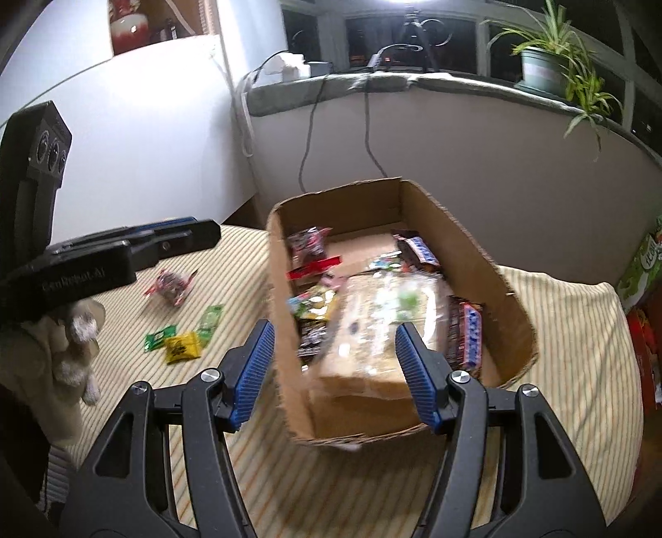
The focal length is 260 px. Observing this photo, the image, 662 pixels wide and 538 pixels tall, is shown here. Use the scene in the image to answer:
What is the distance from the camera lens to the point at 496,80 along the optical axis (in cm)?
69.7

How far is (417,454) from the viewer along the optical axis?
136mm

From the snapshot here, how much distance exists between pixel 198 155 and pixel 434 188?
56.1cm

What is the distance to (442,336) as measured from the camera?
0.533 ft

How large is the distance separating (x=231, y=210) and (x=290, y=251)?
1.538ft

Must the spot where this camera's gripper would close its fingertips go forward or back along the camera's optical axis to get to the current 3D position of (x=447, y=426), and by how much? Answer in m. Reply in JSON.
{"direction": "back", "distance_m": 0.071}

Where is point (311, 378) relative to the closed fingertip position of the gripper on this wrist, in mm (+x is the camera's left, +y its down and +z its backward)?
(17, 49, -42)

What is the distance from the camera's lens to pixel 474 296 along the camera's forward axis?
0.199m

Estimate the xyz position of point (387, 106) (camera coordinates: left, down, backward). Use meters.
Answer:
(-0.111, -0.313, -0.437)

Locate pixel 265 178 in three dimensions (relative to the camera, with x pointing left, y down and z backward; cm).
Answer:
(19.4, -23.8, -69.0)

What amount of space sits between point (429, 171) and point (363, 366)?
47.1 centimetres

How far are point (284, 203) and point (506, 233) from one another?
1.692 ft

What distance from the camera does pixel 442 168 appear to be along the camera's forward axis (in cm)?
48.1

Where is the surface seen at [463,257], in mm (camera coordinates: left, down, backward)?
(-120, -4, -213)

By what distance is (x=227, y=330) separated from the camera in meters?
0.240

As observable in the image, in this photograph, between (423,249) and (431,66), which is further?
(431,66)

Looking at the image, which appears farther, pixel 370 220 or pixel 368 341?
pixel 370 220

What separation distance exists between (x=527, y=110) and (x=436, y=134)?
208 millimetres

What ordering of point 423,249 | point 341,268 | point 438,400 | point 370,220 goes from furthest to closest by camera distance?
point 370,220 → point 341,268 → point 423,249 → point 438,400

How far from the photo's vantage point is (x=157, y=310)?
268 mm

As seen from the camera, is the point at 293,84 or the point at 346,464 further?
the point at 293,84

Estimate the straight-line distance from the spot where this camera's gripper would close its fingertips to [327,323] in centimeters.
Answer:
8.5

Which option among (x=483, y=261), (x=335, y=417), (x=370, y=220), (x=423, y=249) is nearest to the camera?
(x=335, y=417)

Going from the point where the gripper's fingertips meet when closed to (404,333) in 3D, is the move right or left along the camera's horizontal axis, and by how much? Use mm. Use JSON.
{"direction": "right", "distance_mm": 29}

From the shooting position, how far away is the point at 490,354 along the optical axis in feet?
0.569

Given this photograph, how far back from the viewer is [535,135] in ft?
1.102

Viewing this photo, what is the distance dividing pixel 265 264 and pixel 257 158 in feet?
1.541
